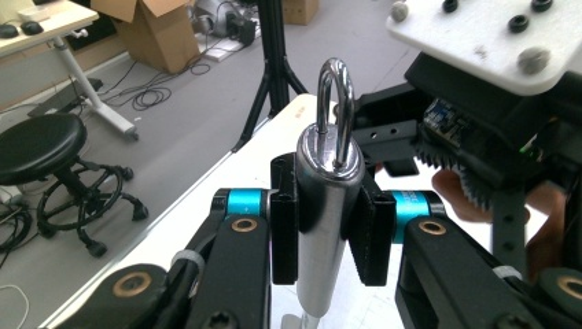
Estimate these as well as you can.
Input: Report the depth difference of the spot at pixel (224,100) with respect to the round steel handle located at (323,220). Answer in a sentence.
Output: The spot at pixel (224,100) is 1.8 m farther back.
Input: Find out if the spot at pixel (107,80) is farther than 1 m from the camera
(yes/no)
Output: yes
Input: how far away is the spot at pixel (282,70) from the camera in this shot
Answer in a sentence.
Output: The depth is 1.4 m.
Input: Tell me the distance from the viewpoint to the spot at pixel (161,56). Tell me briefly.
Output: Roughly 2.0 m.
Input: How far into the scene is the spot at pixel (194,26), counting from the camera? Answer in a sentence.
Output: The camera is 2.3 m from the spot at pixel (194,26).
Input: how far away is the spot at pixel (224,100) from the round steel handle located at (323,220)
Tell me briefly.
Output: Straight line: 1.9 m.
